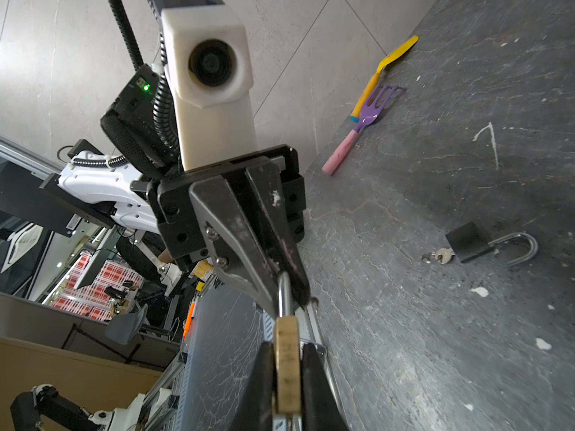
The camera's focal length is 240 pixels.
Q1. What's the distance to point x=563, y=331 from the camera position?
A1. 0.17 meters

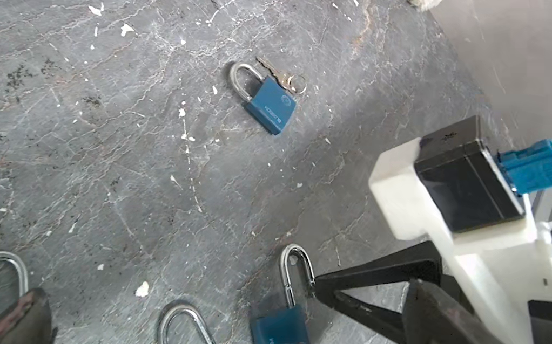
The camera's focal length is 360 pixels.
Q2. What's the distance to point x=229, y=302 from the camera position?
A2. 0.25 meters

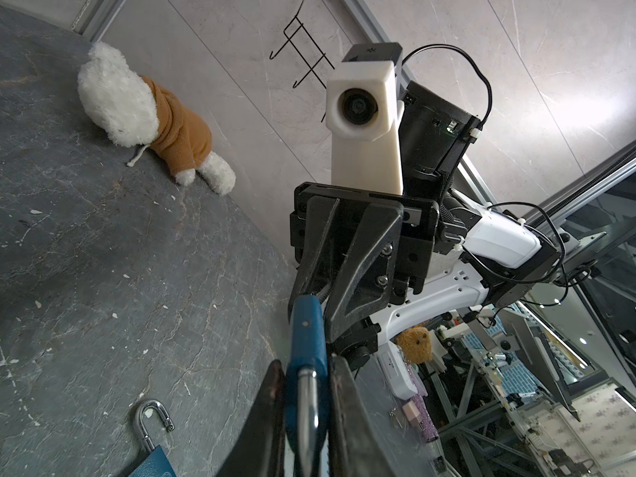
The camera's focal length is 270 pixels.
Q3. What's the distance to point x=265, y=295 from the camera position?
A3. 0.53 meters

